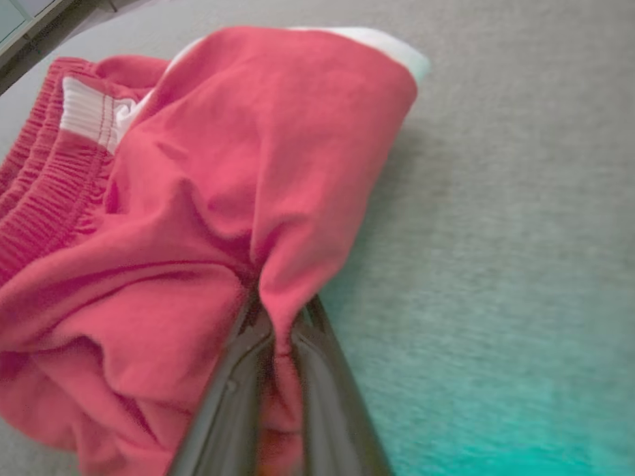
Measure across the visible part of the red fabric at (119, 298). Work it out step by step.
Actual size ≈ 13.4 cm
Endpoints: (71, 450), (205, 36)
Size in pixels = √((205 - 71)² + (450 - 36)²) = 435 px
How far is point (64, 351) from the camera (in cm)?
9.9
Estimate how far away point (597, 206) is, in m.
0.08
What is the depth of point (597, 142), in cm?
9.2
